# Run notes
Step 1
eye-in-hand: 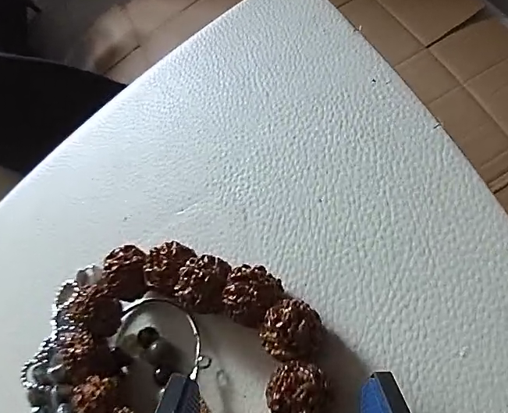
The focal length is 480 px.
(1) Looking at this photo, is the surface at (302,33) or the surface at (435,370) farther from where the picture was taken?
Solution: The surface at (302,33)
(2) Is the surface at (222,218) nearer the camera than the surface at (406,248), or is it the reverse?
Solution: The surface at (406,248)
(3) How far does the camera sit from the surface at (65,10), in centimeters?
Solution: 125.2 cm
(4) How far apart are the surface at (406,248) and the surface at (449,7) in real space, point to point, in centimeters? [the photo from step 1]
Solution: 70.6 cm
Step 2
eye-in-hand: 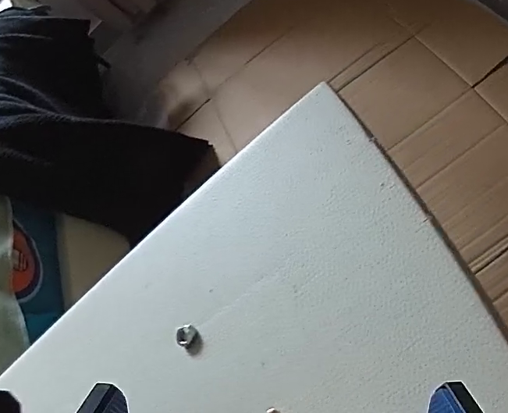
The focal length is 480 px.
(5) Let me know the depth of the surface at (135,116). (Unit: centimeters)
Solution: 129.8 cm
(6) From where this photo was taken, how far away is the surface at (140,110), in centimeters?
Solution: 129.2 cm
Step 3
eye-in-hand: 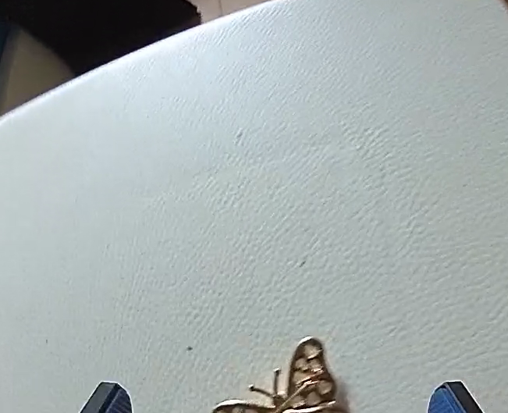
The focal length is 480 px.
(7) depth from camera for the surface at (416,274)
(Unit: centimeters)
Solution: 13.9 cm
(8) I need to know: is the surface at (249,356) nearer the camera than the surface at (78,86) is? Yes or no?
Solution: Yes
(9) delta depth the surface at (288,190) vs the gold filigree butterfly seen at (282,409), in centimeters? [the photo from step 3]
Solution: 3.3 cm
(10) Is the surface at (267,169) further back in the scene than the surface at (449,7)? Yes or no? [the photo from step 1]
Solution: No
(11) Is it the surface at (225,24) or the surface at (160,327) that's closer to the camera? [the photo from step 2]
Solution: The surface at (160,327)
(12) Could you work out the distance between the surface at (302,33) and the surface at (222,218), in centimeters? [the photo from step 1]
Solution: 8.2 cm
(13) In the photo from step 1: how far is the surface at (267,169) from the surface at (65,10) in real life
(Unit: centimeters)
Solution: 134.3 cm
